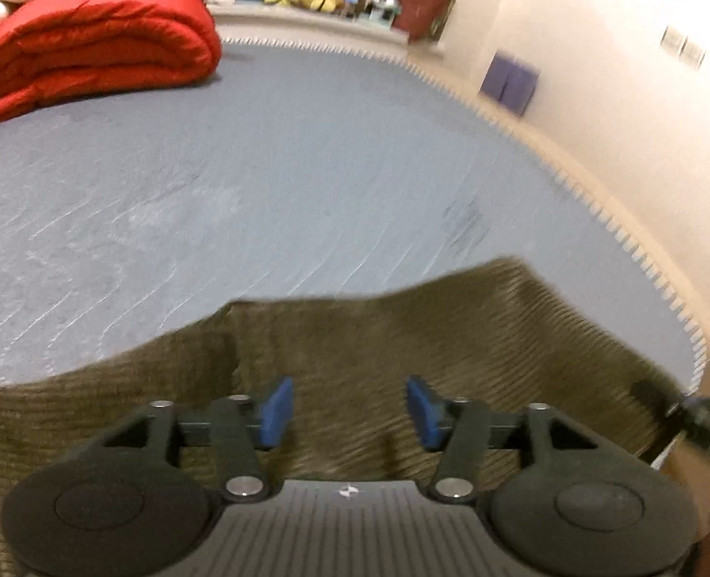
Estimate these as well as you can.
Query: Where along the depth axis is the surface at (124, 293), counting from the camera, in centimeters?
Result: 24.5 cm
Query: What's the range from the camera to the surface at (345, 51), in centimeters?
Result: 110.1 cm
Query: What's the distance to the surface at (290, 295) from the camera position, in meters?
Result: 0.290 m
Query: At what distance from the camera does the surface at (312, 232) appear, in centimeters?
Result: 35.4 cm
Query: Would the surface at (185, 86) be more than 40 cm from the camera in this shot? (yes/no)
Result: yes
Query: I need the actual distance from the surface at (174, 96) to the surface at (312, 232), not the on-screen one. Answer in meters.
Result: 0.466 m
